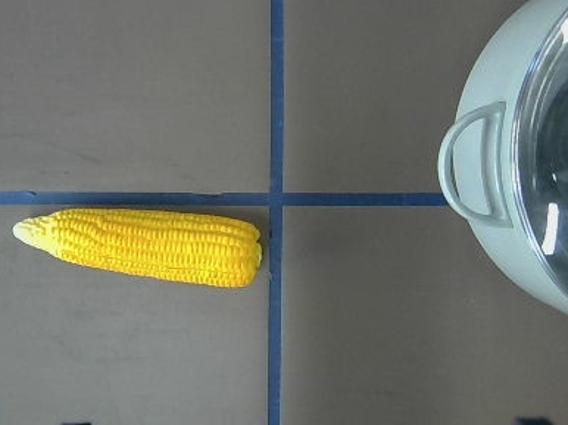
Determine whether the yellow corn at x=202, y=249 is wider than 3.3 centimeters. yes
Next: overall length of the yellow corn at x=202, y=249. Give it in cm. about 19 centimeters
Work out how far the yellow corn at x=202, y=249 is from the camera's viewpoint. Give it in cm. about 48 centimeters
